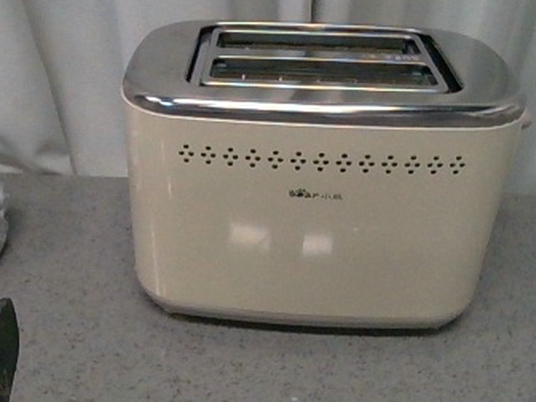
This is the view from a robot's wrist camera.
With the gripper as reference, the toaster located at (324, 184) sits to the right.
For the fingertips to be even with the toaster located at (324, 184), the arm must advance two hundred fifty-six millimetres.
